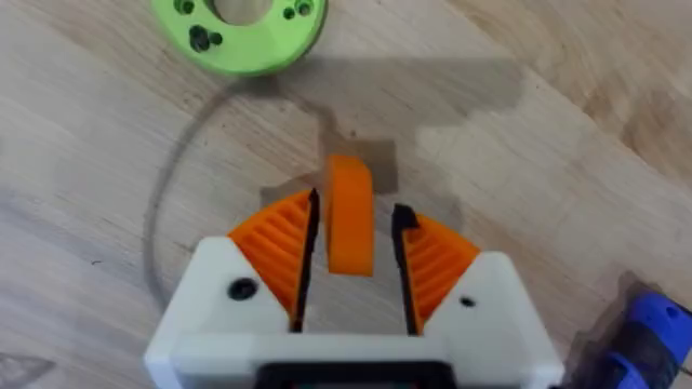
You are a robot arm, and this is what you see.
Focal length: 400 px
Please tell me the depth of point 336,145 as seen from the camera. Reply in plain English. -> Point 336,145 sits about 9.5 inches away.
Estimate the camera's range to point 149,202. Reply in plain English. -> Roughly 9.4 inches from the viewpoint.
Check whether the distance from the camera to point 570,335 exceeds 7 inches. -> yes
Depth estimate for point 615,65, please. Reply in plain English. -> The depth is 9.8 inches.
What's the camera depth reading for point 198,179? Reply in plain English. -> It's about 9.4 inches away.
Where along the depth axis is point 41,354, counting from the camera? Reply in plain English. -> Somewhere near 10.0 inches.
